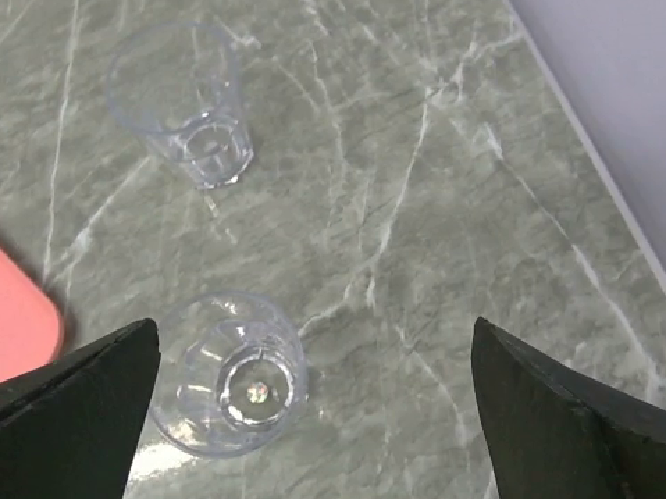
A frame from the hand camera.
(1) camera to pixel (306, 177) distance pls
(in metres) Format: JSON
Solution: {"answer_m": 0.404}
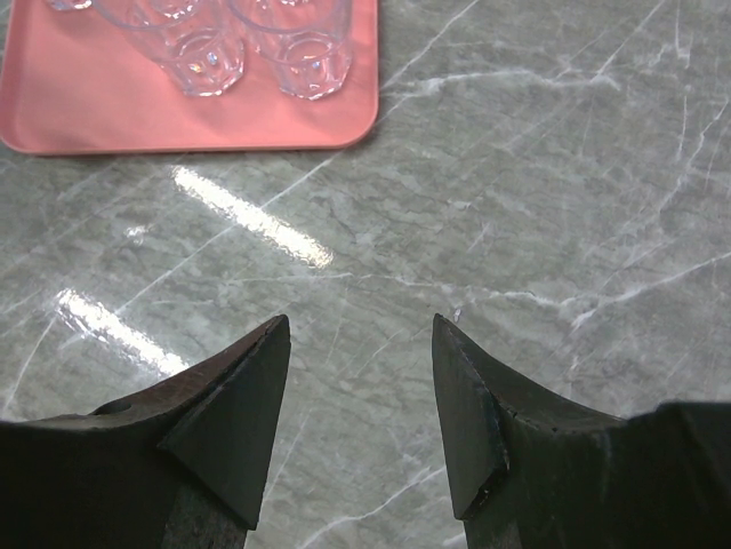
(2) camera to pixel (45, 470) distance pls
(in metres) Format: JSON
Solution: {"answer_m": 0.046}
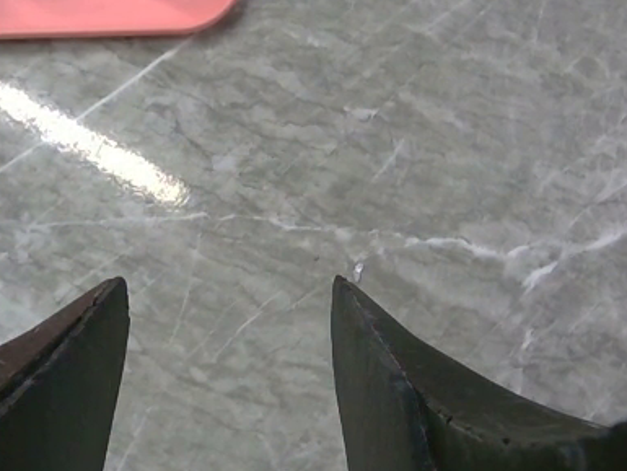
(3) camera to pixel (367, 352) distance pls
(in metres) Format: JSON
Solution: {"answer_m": 0.103}
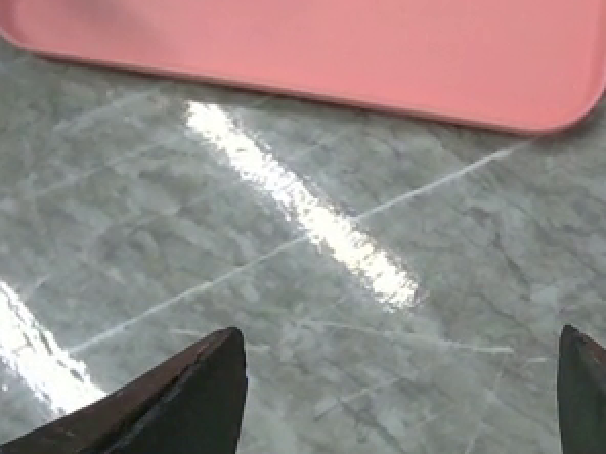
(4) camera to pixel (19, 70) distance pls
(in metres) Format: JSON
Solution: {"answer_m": 0.428}
